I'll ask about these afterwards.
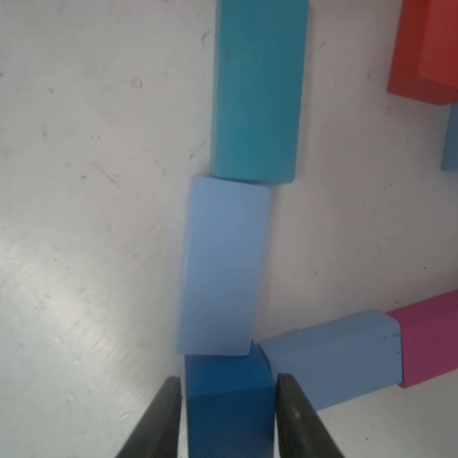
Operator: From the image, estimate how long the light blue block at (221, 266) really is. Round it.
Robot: 6 centimeters.
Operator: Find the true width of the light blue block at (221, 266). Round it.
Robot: 3 centimeters.
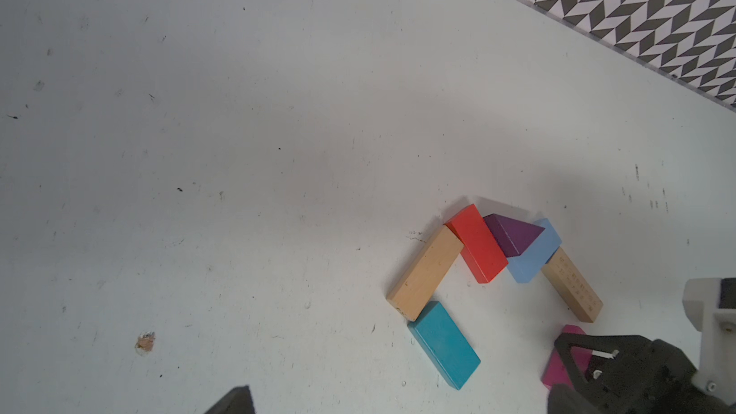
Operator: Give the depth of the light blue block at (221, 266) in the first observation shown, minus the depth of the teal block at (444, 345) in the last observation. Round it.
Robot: -15 centimeters.
